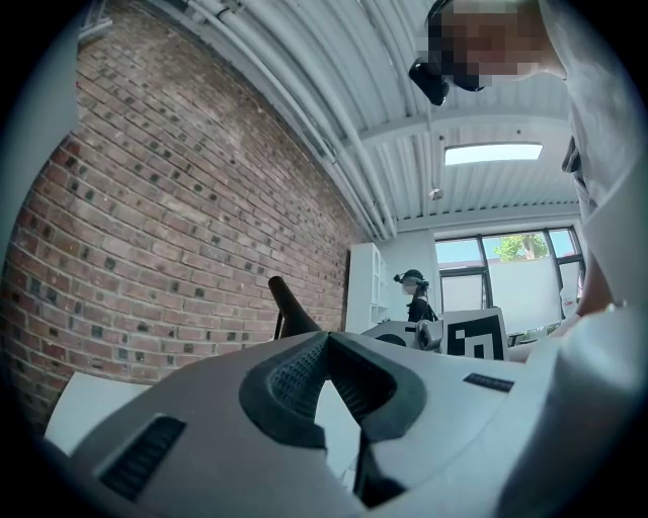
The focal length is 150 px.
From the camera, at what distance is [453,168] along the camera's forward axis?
148.6 centimetres

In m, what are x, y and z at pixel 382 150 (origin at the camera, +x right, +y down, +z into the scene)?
(0.665, -1.248, 1.515)

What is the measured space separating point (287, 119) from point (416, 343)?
5.245ft

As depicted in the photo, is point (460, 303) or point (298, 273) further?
point (460, 303)

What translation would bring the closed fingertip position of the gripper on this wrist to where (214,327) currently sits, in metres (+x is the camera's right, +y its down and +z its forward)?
(-0.487, 0.251, 0.432)

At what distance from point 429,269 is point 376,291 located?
1406 millimetres

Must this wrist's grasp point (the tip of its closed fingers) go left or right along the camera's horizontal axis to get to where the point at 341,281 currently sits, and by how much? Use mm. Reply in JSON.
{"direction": "right", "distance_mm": 166}

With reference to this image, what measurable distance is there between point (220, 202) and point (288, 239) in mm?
466

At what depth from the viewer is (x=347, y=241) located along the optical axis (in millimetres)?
1832

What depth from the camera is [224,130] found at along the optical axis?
587 millimetres

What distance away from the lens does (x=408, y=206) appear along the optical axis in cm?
238.7

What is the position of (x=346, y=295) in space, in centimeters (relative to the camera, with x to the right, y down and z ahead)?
(23.9, 43.3, 165.7)

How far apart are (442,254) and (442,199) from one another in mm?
1006

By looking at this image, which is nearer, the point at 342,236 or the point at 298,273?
the point at 298,273

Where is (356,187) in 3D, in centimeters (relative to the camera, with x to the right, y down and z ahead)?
(37.4, -82.0, 169.8)

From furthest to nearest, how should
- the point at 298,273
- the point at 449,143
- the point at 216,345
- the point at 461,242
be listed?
the point at 461,242 > the point at 449,143 > the point at 298,273 > the point at 216,345

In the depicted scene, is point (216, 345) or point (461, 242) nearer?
point (216, 345)

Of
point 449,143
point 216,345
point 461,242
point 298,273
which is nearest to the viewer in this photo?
point 216,345

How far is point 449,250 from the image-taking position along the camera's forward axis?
2.409 meters

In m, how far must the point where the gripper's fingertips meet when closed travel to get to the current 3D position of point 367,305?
1.432

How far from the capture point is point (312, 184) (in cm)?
128.4

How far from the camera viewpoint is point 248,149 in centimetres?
73.1

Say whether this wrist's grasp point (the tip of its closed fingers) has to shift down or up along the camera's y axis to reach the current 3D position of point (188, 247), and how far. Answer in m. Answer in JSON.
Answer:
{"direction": "up", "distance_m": 0.091}

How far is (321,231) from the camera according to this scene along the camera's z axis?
1.346 meters

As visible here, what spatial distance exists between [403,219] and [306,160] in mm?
2239

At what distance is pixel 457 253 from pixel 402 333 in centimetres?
317.7

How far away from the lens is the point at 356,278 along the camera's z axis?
1.573 meters
